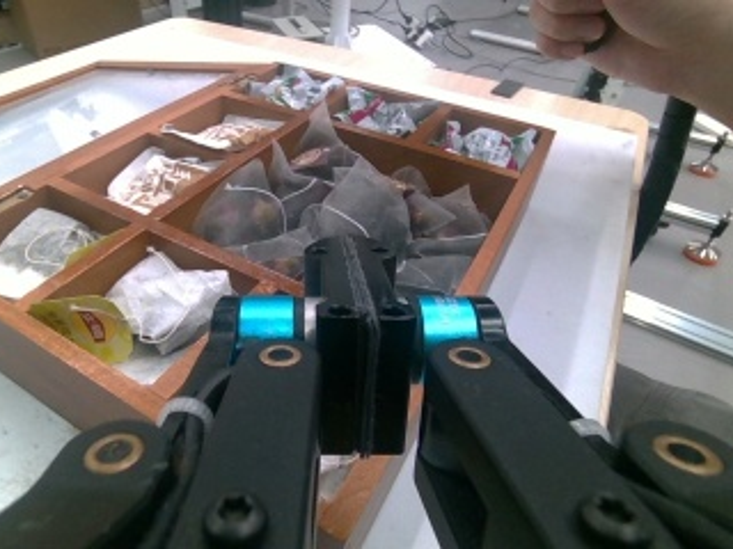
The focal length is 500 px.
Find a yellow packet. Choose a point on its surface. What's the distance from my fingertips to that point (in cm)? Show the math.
Where the fingertips would meet: pixel (348, 301), depth: about 11.2 cm
Yellow packet: pixel (85, 316), depth: about 16.6 cm
Forward = object depth - fingertip depth = 16.6 - 11.2 = 5.4 cm
Right of the fingertips: about -8.3 cm
Down from the fingertips: about 0.8 cm
Straight-line distance = sqrt(forward^2 + right^2 + down^2) = sqrt(5.4^2 + (-8.3)^2 + 0.8^2) = 9.9 cm
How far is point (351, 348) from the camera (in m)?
0.08
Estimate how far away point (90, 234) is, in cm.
21.4
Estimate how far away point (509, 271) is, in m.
0.27
